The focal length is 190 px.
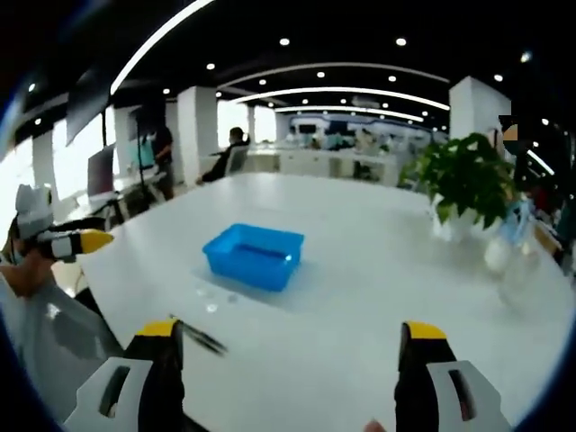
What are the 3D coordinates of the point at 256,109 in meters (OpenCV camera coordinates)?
(-0.925, -3.245, 4.336)

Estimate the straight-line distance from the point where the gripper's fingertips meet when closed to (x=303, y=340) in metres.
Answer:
0.127

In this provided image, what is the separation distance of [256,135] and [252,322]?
526.2 centimetres

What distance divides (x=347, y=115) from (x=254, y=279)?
5.158m

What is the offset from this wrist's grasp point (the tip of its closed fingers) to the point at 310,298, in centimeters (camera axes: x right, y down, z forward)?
(2.8, 4.6, 16.0)

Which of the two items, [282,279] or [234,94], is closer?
[282,279]

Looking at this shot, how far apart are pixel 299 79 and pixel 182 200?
13.590ft

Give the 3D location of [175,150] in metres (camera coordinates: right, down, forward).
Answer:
(-2.488, -1.719, 3.344)

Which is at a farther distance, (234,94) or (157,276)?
(234,94)

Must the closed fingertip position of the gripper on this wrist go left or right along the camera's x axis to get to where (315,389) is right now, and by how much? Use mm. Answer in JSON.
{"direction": "right", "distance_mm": 24}

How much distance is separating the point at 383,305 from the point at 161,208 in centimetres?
80.6

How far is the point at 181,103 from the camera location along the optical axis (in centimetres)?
271.7

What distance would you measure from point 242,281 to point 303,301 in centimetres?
11.3

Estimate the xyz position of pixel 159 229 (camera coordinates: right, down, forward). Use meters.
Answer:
(-0.409, -0.002, 0.496)

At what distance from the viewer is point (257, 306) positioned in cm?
27.1

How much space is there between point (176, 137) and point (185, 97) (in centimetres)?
89.8

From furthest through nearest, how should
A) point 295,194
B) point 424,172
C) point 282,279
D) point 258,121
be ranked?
point 258,121 → point 295,194 → point 424,172 → point 282,279

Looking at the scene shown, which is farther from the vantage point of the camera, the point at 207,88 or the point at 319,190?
the point at 207,88

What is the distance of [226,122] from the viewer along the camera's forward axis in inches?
161.14

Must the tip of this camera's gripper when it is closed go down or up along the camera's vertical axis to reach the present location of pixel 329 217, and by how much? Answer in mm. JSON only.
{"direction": "up", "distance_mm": 97}

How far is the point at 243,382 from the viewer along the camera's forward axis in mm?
164

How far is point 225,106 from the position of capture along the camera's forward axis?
12.733 feet

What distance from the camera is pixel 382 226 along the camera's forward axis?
1.581 ft

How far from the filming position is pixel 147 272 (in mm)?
324

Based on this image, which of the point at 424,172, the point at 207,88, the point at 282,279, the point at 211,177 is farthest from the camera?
the point at 207,88

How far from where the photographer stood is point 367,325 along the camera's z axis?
23.2 cm

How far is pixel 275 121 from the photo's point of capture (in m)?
4.665
